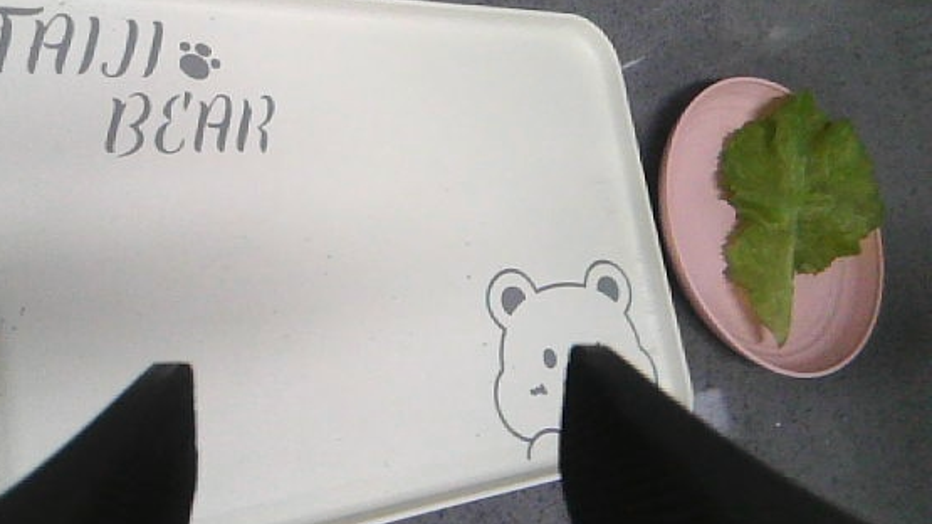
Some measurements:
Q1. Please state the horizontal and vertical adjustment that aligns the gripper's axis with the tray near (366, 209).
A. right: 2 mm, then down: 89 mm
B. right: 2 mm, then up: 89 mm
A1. A

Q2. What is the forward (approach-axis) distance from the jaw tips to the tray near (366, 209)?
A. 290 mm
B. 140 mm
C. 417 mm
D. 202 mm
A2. A

